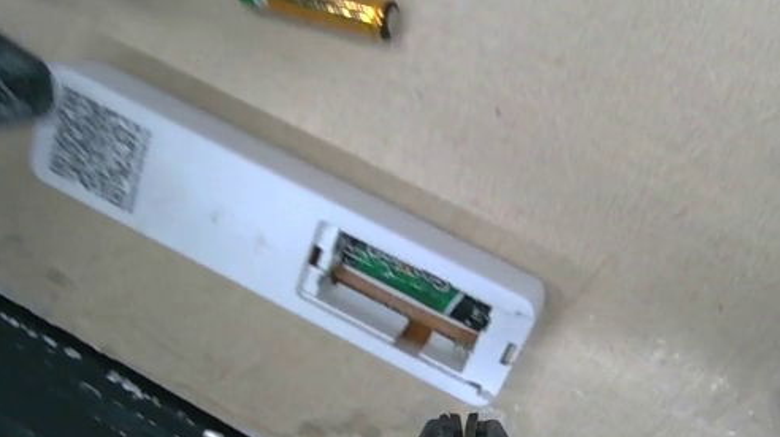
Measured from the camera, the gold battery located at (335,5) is 174 millimeters away.
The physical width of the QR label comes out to 27 millimeters.
